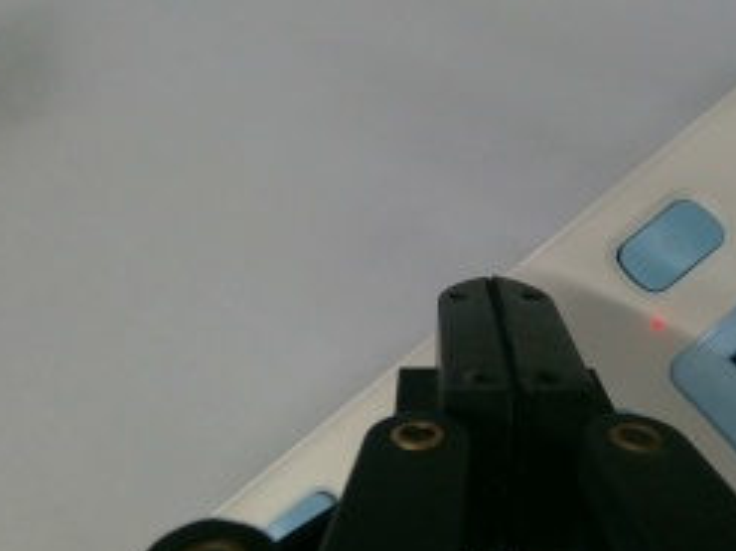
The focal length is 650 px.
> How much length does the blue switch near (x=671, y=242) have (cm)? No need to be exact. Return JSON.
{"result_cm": 2}
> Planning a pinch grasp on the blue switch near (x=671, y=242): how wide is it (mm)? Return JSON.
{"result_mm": 11}
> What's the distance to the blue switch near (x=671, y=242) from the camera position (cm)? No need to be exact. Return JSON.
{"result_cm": 12}
